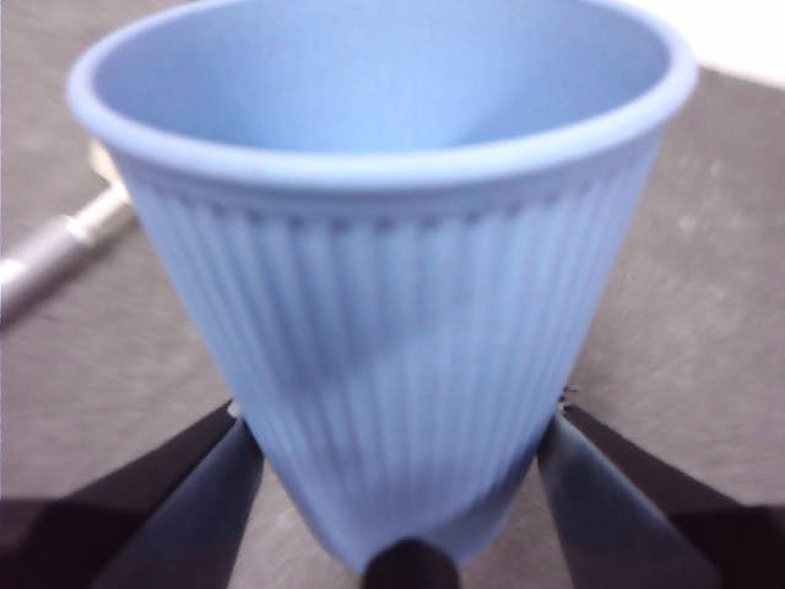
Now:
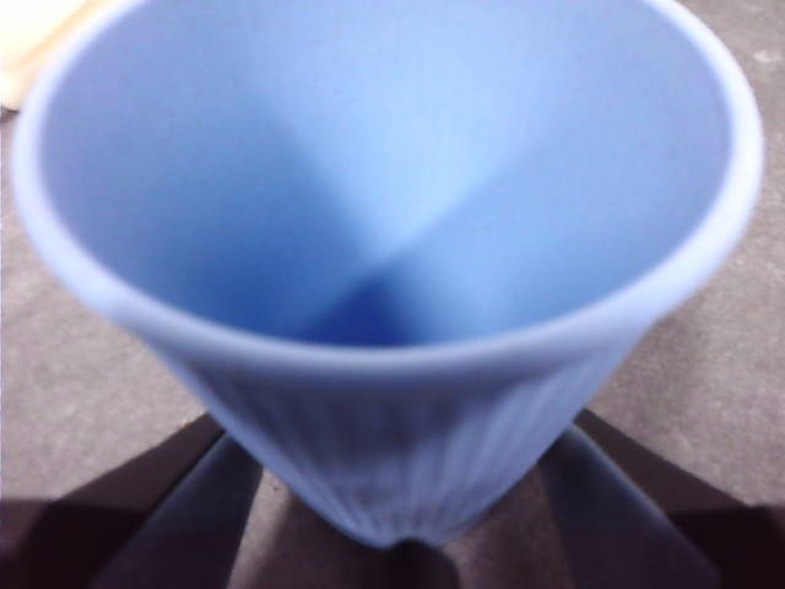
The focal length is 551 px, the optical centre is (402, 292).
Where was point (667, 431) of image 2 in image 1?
hidden
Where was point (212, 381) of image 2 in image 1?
on the gripper
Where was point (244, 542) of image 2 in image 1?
on the gripper
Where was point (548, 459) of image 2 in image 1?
on the gripper
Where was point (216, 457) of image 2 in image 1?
on the gripper
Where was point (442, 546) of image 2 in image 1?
on the gripper
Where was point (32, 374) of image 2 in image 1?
hidden
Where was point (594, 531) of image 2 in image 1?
on the gripper
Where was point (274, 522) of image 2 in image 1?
on the gripper
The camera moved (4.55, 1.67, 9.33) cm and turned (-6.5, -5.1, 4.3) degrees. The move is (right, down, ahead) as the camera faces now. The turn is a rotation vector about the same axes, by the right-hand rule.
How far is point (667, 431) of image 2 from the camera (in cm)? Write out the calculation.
Same point in image 1: hidden, so can't triangulate
Depth ≈ 14.1 cm
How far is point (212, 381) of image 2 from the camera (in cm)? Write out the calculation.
Same point in image 1: it moves with the camera, so can't triangulate
Depth ≈ 4.4 cm
